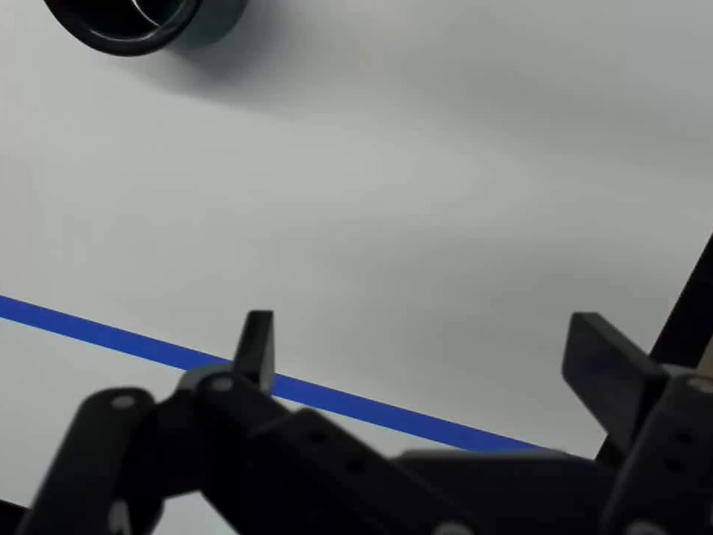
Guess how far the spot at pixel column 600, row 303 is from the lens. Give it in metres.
0.414 m
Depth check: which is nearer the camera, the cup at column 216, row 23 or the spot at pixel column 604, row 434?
The cup at column 216, row 23
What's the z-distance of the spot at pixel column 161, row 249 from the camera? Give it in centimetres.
44.0 cm
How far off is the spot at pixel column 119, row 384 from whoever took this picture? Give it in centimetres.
49.8 cm
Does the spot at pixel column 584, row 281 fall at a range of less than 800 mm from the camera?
Yes
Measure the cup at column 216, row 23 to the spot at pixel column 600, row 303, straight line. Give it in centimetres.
32.9 cm
